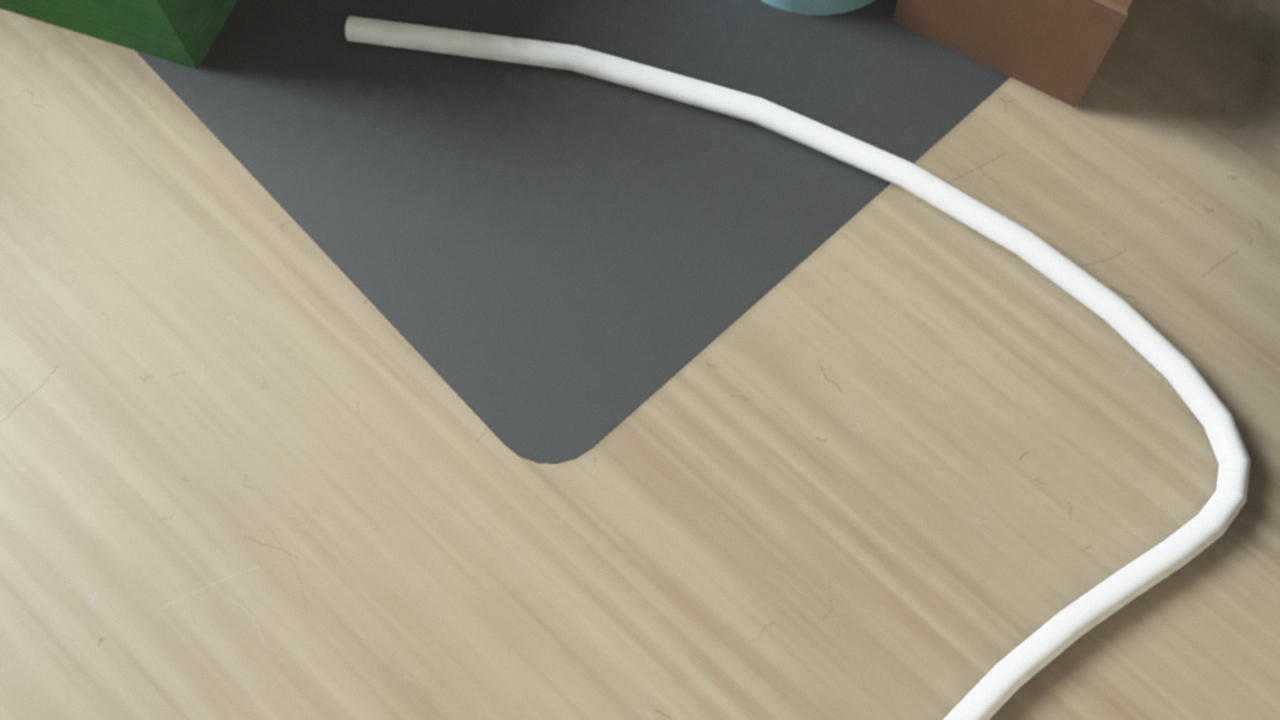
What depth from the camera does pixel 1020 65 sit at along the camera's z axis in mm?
293

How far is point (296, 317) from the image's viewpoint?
0.28 meters

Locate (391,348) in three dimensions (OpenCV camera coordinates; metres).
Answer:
(-0.055, -0.003, 0.275)

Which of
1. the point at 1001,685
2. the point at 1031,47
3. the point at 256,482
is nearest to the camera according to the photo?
the point at 1001,685

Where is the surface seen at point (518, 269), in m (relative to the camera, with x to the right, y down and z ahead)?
(-0.028, -0.021, 0.282)

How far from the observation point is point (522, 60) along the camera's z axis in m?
0.30

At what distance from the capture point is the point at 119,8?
0.942 feet

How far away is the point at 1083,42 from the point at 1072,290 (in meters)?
0.06

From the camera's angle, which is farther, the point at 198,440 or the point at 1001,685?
the point at 198,440

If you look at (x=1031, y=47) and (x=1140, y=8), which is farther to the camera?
(x=1140, y=8)

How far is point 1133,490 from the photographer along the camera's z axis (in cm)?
26.2

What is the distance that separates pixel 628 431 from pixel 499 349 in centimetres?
3.5

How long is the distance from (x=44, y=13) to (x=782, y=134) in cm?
18.3

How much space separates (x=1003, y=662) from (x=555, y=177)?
0.14 metres

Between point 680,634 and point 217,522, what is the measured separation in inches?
3.95

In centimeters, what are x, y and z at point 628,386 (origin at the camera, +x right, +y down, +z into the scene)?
(-0.3, 0.6, 27.1)

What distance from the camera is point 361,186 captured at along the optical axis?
0.952ft

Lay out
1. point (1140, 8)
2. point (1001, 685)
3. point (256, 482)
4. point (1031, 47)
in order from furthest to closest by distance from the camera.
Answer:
point (1140, 8)
point (1031, 47)
point (256, 482)
point (1001, 685)

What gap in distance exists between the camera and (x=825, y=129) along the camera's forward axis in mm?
287

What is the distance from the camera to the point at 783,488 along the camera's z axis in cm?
26.3

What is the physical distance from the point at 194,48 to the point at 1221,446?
25.1 centimetres

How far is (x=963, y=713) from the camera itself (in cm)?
24.0
